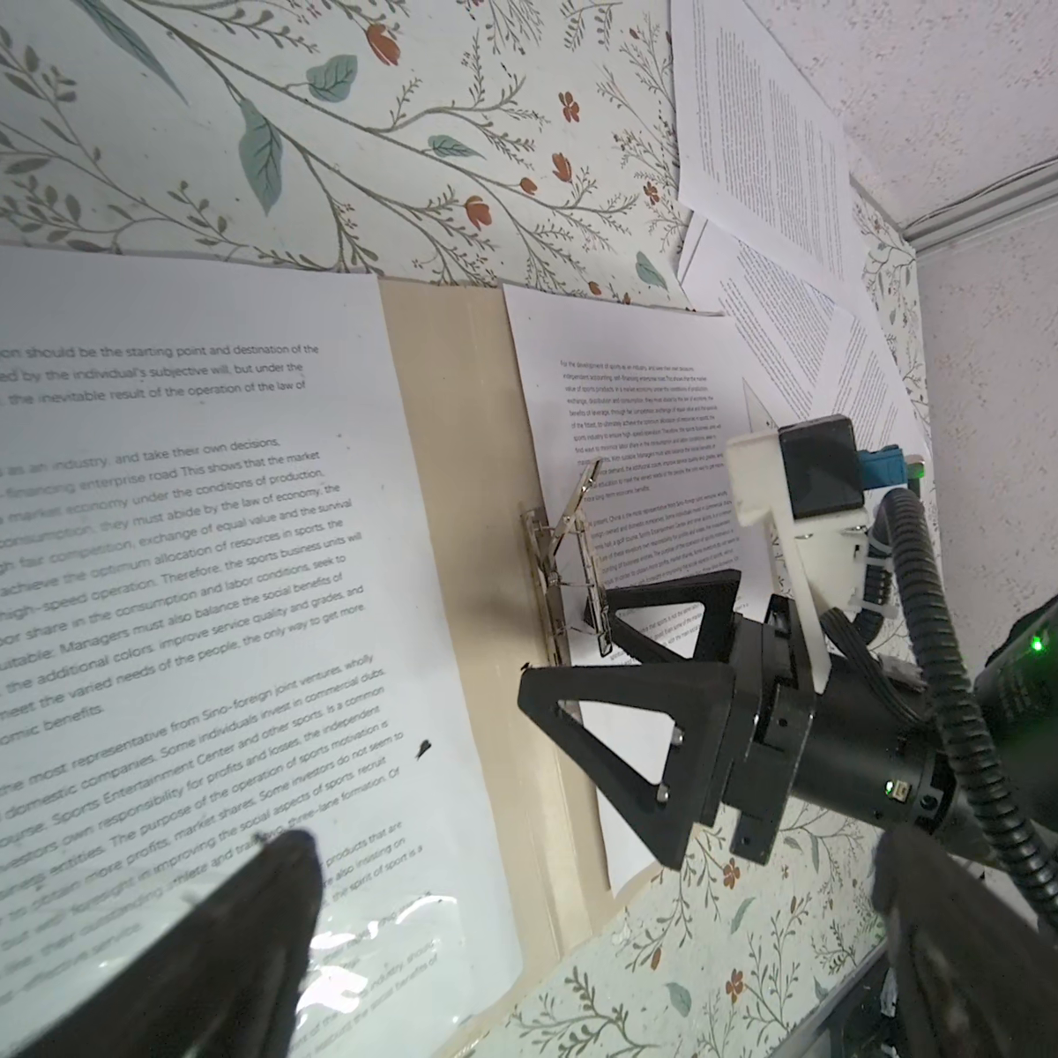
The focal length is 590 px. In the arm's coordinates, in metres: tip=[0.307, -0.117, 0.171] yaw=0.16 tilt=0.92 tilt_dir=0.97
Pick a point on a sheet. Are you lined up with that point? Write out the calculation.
Sheet: at (131, 648)
Going straight down, the gripper lands at: (289, 731)
Error right in the picture ≈ -0.048 m
Error up in the picture ≈ 0.029 m
Picture right, in the arm's axes = (cos(yaw), sin(yaw)) = (cos(0.16), sin(0.16)) = (0.987, 0.159)
Picture up, in the arm's axes = (-sin(yaw), cos(yaw)) = (-0.159, 0.987)
Move = error right · picture right + error up · picture up = -0.048 · (0.987, 0.159) + 0.029 · (-0.159, 0.987) = (-0.052, 0.021) m
New position = tip + move = (0.307, -0.117) + (-0.052, 0.021) = (0.255, -0.096) m
Length of the move = √((-0.052)² + 0.021²) = 0.056 m
Lined up (within 0.02 m)? 0.056 ≥ 0.02, so no
